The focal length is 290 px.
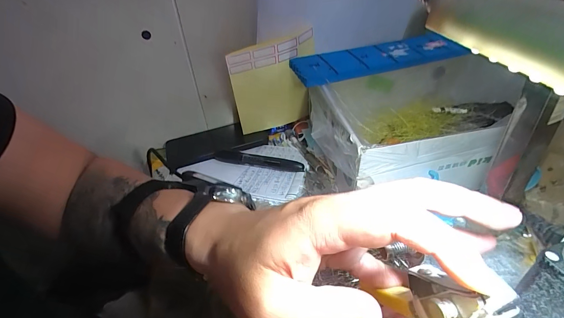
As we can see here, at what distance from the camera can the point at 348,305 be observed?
0.506 feet

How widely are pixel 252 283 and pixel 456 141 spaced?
0.833 feet

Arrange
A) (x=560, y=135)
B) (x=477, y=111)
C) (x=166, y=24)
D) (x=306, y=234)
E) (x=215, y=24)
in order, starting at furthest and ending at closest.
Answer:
(x=215, y=24)
(x=166, y=24)
(x=477, y=111)
(x=560, y=135)
(x=306, y=234)

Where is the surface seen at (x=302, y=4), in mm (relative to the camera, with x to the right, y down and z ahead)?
(27, -195, 365)

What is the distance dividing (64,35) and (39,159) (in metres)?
0.205

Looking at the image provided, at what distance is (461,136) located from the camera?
0.950 ft

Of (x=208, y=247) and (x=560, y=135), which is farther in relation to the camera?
(x=560, y=135)

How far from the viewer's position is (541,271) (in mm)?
179

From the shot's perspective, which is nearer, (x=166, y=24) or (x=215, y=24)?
(x=166, y=24)

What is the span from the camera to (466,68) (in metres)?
0.463

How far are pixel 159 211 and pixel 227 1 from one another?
1.318 ft

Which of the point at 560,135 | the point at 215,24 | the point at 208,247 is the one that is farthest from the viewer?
the point at 215,24

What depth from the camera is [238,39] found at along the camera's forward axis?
0.554 m

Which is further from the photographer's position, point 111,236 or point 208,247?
point 111,236

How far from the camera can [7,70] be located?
1.298 ft

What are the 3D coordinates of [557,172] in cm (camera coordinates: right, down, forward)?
(31.1, 1.5, 31.9)

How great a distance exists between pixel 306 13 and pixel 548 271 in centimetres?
37.8

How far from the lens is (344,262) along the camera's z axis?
0.199 m

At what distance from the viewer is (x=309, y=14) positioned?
40.7 cm

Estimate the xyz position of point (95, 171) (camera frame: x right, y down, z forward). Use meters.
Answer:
(-0.188, 0.012, 0.300)

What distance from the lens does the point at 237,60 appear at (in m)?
0.390

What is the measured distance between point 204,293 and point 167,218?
99 millimetres

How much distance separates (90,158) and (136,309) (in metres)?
0.216
